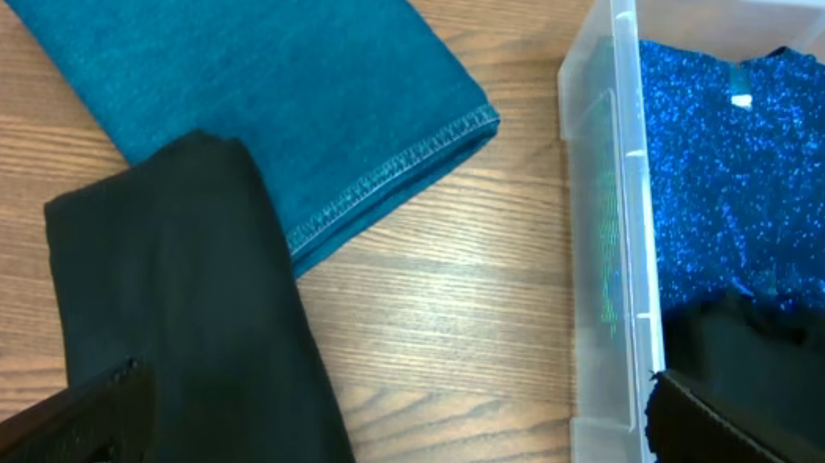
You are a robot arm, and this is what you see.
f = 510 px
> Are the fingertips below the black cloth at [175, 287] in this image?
Yes.
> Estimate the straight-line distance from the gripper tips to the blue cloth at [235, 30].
Around 31.6 centimeters to the blue cloth at [235, 30].
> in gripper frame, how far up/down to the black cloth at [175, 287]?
Go 9.5 centimeters down.
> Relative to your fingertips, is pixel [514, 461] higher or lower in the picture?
In the picture, pixel [514, 461] appears lower than the fingertips.
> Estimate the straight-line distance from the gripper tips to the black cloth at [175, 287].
Around 23.0 centimeters to the black cloth at [175, 287].
